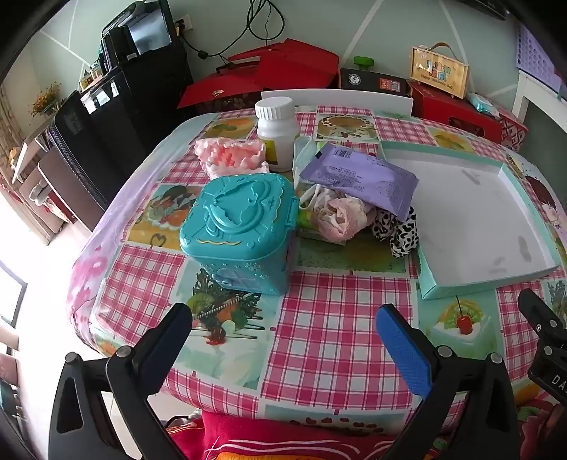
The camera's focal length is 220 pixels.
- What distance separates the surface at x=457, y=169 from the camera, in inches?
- 10in
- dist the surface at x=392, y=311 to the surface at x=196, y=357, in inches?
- 6in
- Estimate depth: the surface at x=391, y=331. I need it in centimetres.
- 9cm
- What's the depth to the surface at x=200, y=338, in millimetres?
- 177mm
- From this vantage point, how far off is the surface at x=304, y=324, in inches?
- 7in
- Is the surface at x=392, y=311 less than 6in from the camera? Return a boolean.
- true
